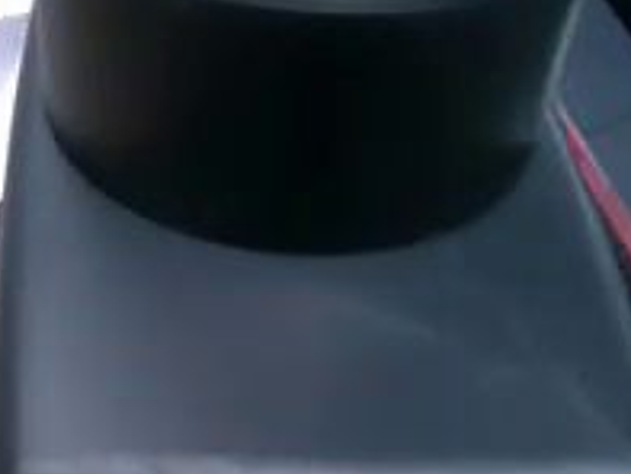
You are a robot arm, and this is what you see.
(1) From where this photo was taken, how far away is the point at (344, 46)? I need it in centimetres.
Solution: Roughly 6.1 centimetres.
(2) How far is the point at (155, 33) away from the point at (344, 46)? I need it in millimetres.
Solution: Approximately 11 millimetres.
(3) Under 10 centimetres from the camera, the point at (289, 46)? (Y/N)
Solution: Y
